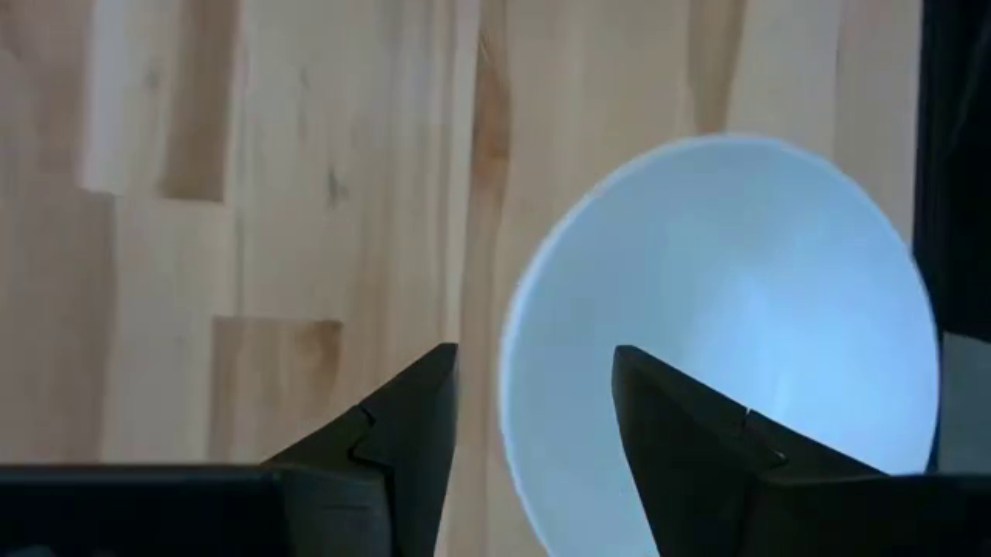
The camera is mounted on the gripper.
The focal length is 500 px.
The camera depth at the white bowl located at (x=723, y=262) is 0.200 metres.
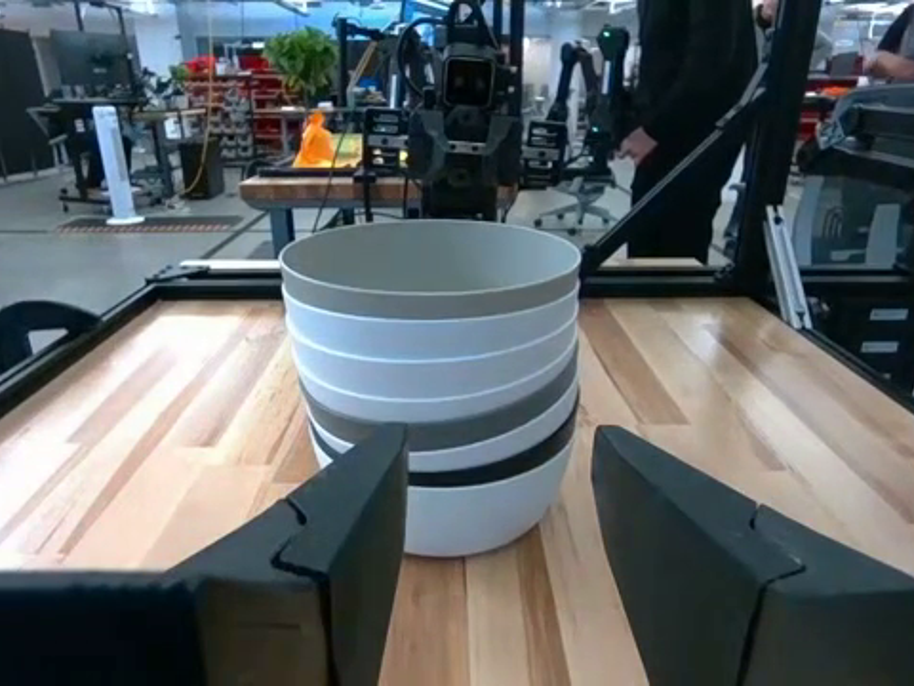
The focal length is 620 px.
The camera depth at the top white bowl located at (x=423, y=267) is 0.393 metres.
